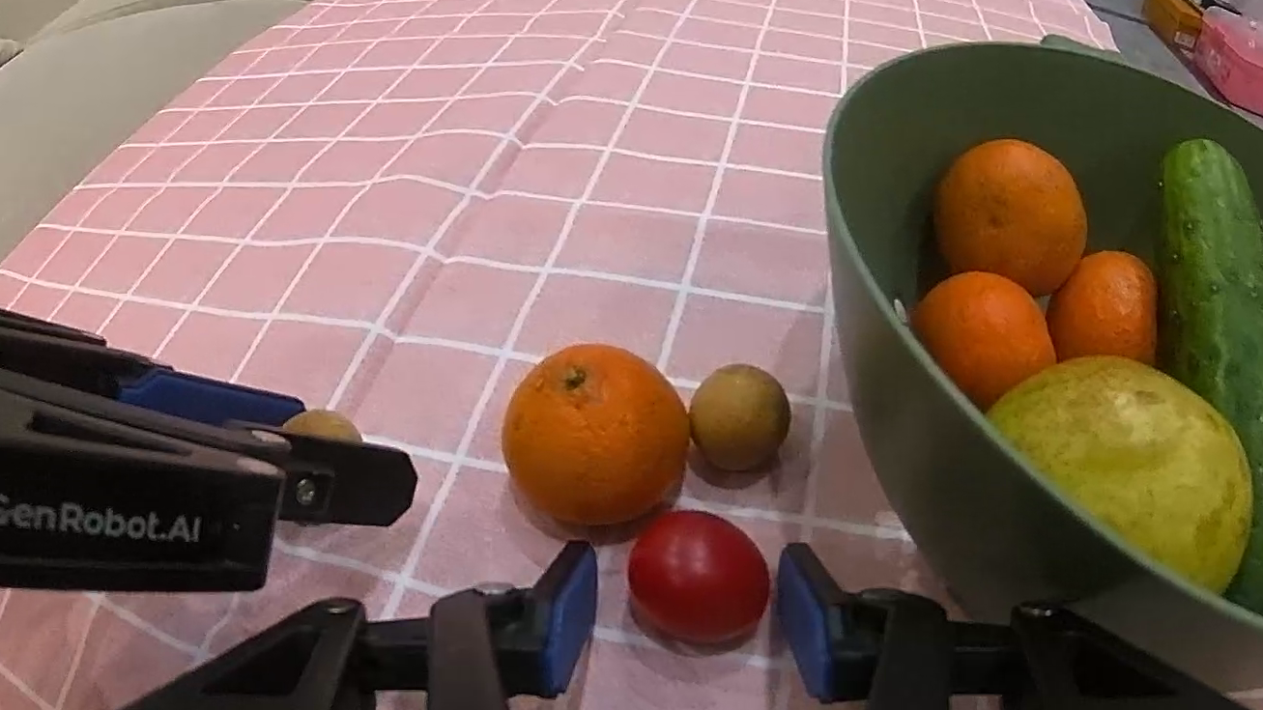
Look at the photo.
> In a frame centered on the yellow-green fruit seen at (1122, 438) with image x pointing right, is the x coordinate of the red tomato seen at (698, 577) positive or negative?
Negative
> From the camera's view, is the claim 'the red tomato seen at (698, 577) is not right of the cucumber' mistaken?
No
